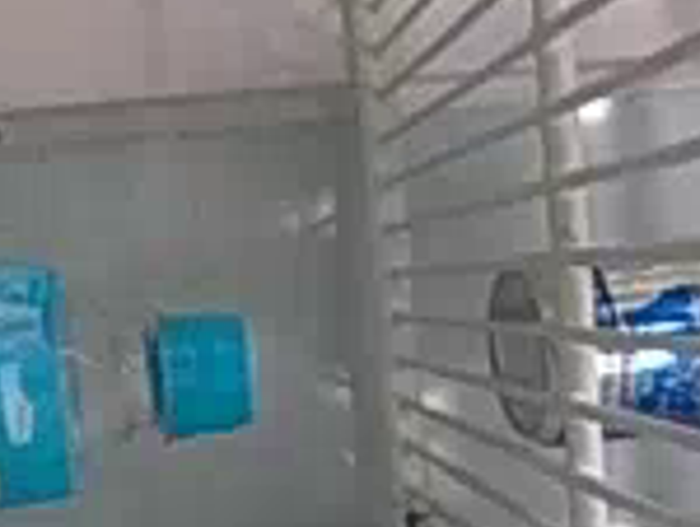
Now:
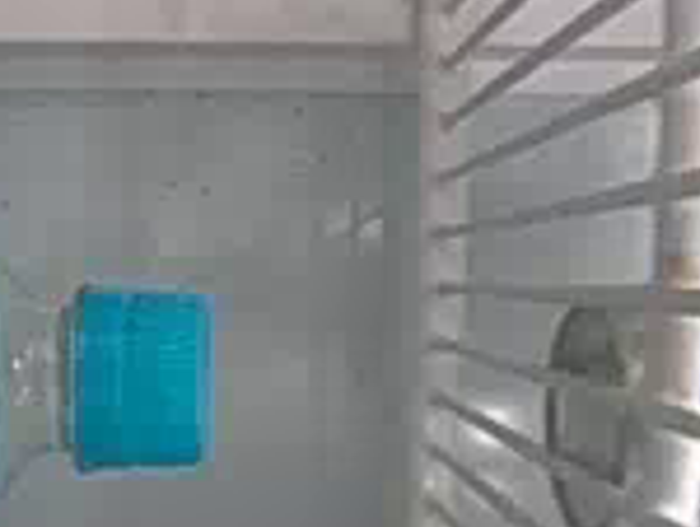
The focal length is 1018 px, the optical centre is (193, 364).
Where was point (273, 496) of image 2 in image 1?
[275, 456]
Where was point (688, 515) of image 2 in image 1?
[593, 398]
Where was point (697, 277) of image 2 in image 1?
[579, 240]
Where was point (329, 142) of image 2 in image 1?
[290, 164]
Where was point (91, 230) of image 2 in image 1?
[104, 255]
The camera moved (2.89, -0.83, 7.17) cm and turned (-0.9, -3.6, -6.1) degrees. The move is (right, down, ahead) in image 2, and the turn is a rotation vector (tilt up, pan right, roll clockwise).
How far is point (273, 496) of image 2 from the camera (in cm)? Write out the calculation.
In image 1: (275, 456)
Lens distortion: small
Without the rotation = (275, 456) rotated by (0.9, 3.6, 6.1) degrees = (330, 452)
Disparity in x = 330 - 273 = 57 px
Pixels from centre = 330 - 193 = 137 px
Depth = (focal length * move right - pixels from centre * move ahead) / disparity = (1018 * 2.89 - 137 * 7.17) / 57 = (2942.02 - 982.29) / 57 = 1959.73 / 57 = 34.4 cm
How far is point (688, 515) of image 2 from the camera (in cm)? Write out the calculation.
In image 1: (593, 398)
Lens distortion: small
Without the rotation = (593, 398) rotated by (0.9, 3.6, 6.1) degrees = (663, 430)
Disparity in y = 430 - 515 = -85 px
Pixels from centre = 430 - 364 = 66 px
Depth = (focal length * move down - pixels from centre * move ahead) / disparity = (1018 * (-0.83) - 66 * 7.17) / (-85) = (-844.94 - 473.22) / (-85) = -1318.16 / (-85) = 15.5 cm
